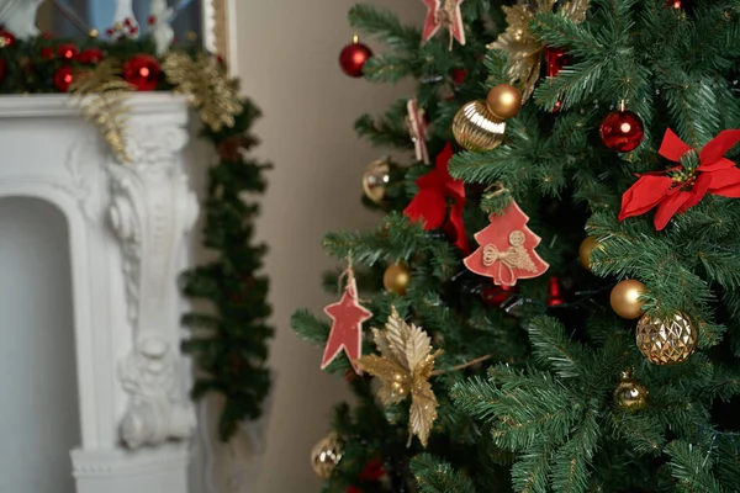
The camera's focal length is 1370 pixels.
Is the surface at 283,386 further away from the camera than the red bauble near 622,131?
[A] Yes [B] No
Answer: [A] Yes
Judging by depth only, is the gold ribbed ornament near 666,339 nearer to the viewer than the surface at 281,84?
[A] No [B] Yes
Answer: [B] Yes
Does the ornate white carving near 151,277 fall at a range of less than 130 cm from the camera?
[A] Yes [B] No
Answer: [B] No
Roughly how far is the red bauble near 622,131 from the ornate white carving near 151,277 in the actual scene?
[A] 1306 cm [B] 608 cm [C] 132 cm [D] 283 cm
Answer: [C] 132 cm
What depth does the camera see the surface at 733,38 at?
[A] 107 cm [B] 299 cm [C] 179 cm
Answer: [C] 179 cm
